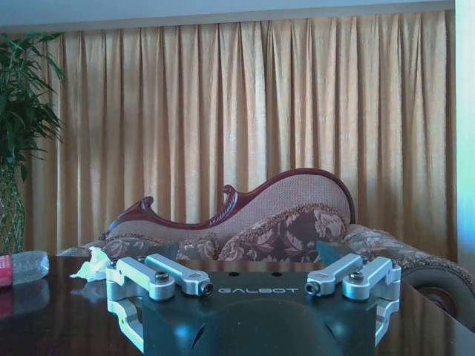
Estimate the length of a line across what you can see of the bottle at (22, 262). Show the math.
Actual size ≈ 6.2 cm
Opposite edges: (21, 252), (26, 282)
Size in pixels = sqrt((26 - 21)^2 + (282 - 252)^2) = 30 px
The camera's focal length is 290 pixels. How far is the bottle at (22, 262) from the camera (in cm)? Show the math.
Depth = focal length * actual size / size in pixels = 290 * 6.2 / 30 = 59.9 cm
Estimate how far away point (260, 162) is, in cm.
238.6
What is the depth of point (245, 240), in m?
1.648
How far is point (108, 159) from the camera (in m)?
2.586
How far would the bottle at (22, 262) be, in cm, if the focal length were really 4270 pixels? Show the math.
Depth = focal length * actual size / size in pixels = 4270 * 6.2 / 30 = 882.5 cm
